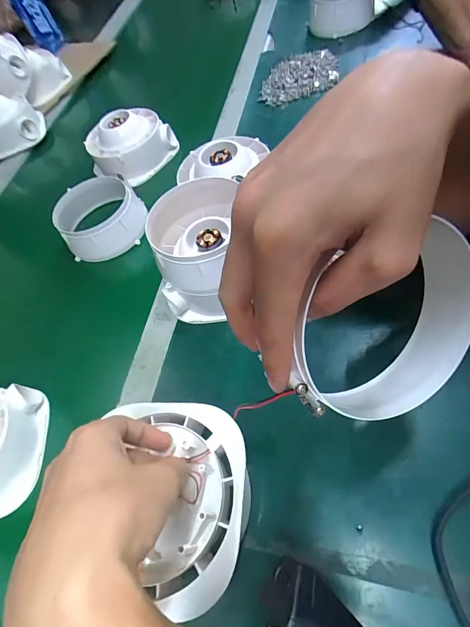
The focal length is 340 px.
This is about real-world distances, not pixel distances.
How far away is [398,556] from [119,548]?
0.725 feet

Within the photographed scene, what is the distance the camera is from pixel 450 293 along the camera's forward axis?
19.9cm

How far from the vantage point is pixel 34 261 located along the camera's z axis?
0.779 m

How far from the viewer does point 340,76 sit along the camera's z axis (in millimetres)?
605

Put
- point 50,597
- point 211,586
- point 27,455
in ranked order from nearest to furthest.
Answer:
1. point 50,597
2. point 211,586
3. point 27,455

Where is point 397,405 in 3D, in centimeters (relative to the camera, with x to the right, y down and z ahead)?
(9.8, 5.6, 19.3)

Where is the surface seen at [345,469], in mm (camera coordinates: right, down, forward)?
(99, 137, 284)

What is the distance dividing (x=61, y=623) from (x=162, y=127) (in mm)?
616

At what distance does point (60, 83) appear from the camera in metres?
0.827

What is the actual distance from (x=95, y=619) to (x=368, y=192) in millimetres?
179

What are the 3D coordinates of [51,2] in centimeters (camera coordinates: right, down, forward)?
(-57.0, -98.8, 120.2)

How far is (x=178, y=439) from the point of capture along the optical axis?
275 millimetres

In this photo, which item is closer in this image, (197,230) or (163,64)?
(197,230)

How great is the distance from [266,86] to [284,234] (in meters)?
0.622

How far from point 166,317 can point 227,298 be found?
10.12 inches

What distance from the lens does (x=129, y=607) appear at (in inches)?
4.90

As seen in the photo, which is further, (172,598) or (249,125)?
(249,125)

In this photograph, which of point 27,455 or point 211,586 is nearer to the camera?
point 211,586

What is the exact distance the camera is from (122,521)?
0.487 ft

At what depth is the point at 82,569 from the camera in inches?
5.04

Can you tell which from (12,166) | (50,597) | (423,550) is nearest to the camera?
(50,597)

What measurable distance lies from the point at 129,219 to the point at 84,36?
52.85 inches

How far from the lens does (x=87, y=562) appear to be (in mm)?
130
